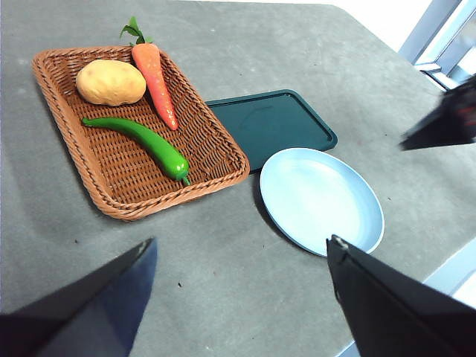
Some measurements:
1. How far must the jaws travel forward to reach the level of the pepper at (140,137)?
Around 326 millimeters
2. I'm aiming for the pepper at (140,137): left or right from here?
Left
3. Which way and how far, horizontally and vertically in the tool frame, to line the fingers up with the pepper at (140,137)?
137 millimeters left, then 33 millimeters down
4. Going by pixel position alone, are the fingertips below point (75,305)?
No
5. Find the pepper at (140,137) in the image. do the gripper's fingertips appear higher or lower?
Lower
